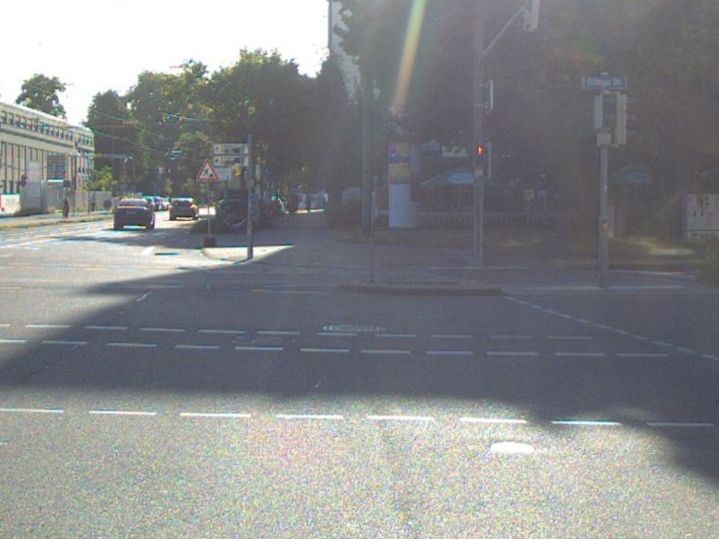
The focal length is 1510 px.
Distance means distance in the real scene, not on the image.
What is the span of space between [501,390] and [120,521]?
6054 mm

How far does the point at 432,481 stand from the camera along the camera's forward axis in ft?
29.0

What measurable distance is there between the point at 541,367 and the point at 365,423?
4.47 meters

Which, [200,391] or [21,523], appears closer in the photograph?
[21,523]

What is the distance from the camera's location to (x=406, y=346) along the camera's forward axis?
1673cm

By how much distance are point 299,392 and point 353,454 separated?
306cm

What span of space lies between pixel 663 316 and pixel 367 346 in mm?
5616

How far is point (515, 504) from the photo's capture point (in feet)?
26.9

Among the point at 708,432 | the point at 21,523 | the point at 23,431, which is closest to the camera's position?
the point at 21,523

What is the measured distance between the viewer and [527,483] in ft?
28.9

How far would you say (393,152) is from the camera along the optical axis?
6650cm

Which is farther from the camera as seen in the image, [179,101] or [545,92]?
[179,101]

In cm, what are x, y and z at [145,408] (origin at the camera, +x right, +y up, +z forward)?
(-163, -100, 1158)

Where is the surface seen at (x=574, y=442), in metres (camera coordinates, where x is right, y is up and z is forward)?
(1.46, -1.11, 10.33)

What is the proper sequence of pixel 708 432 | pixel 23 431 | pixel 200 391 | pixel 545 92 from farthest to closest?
pixel 545 92 → pixel 200 391 → pixel 708 432 → pixel 23 431

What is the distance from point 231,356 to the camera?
1538 cm

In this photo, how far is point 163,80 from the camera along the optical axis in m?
78.6

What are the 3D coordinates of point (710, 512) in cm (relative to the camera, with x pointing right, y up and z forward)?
(187, -123, 811)

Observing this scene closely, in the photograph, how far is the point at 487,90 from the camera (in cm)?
4169

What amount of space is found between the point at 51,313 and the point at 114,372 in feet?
21.2

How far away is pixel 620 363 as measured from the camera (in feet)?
50.8

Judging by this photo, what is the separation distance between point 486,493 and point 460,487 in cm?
18

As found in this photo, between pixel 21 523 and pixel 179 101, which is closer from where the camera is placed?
pixel 21 523
